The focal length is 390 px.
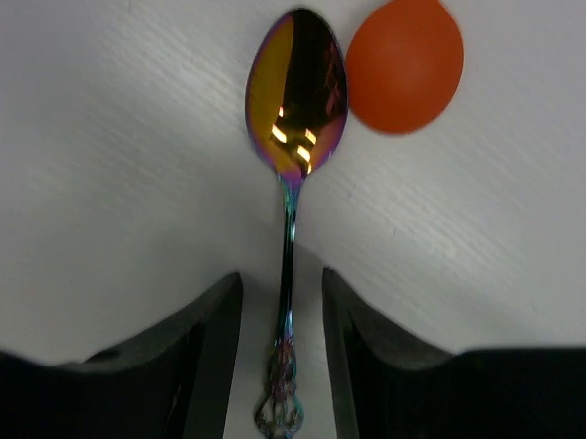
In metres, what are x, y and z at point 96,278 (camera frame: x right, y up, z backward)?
(-0.074, -0.022, -0.147)

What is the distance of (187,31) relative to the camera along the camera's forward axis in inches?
5.26

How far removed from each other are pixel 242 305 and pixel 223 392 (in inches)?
1.41

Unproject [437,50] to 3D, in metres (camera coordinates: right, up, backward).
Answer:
(0.047, 0.055, -0.127)

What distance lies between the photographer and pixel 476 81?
14.5cm

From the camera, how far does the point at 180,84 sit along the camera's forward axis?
5.38 inches

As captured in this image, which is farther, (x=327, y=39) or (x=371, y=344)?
(x=327, y=39)

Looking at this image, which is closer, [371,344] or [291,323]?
[371,344]

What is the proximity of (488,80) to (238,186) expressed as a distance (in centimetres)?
10.0

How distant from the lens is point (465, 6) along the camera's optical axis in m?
0.14

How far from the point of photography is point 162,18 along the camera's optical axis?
0.13m

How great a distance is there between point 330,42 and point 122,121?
7.6cm

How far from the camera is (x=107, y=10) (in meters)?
0.13

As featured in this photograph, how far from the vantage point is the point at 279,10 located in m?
0.14

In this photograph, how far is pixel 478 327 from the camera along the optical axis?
164 mm

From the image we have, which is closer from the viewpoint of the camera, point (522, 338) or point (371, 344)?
point (371, 344)

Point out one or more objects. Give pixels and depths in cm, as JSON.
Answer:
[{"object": "iridescent spoon", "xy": [290, 222], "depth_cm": 14.5}, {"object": "orange spoon", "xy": [405, 69], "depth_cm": 12.8}]

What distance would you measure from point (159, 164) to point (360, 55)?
79 mm
